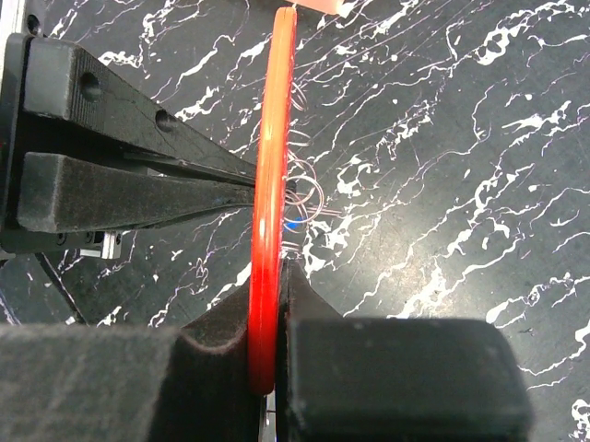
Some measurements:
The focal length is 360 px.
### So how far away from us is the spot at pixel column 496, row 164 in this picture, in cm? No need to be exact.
35 cm

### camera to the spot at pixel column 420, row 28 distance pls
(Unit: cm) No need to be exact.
38 cm

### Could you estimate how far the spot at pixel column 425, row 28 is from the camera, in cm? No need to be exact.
38 cm

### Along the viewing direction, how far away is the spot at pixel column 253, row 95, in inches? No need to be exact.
16 in

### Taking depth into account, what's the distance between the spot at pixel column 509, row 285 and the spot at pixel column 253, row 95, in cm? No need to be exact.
32 cm

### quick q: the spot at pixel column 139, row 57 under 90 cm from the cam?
yes

